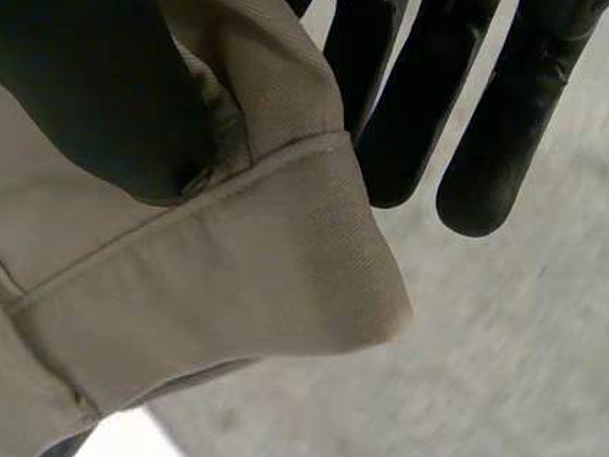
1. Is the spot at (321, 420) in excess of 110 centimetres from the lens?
no
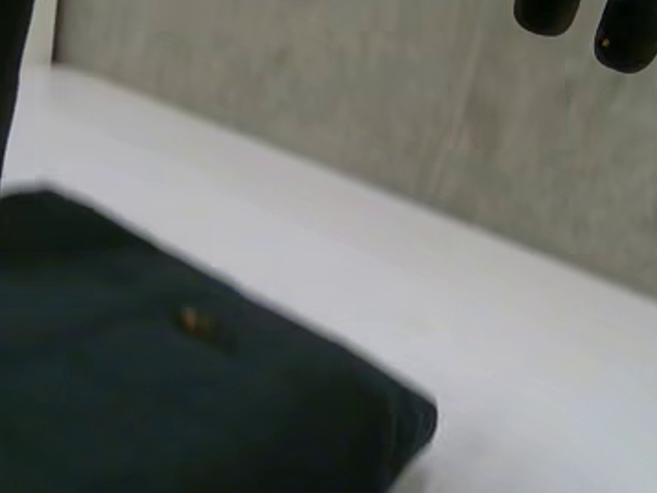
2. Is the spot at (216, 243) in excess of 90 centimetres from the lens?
no
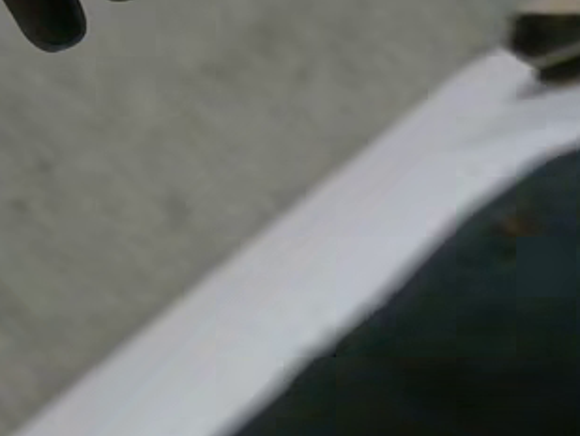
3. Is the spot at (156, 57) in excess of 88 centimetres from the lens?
no
